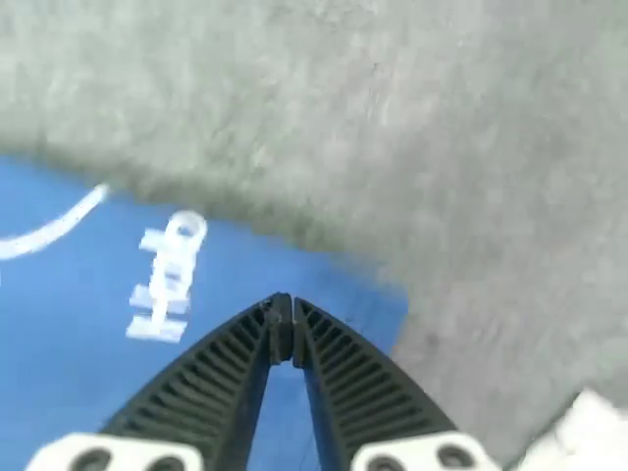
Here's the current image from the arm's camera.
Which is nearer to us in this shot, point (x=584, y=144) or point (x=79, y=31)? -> point (x=79, y=31)
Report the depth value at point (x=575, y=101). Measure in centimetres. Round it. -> approximately 18cm
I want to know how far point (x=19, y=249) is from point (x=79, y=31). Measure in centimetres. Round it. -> approximately 8cm
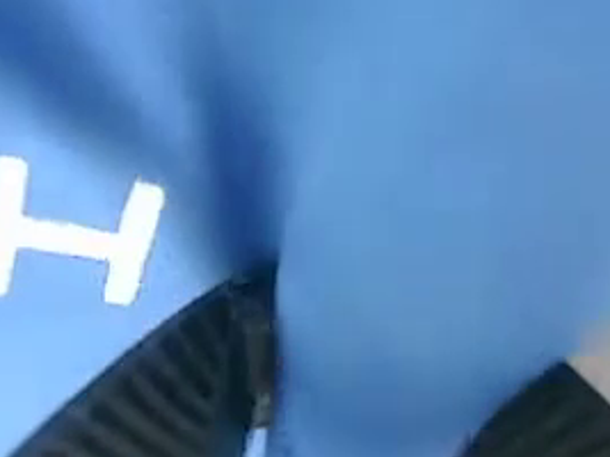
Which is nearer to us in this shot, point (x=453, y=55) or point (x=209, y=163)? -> point (x=453, y=55)
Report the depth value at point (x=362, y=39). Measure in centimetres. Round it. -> approximately 12cm
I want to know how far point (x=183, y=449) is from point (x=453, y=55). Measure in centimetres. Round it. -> approximately 5cm
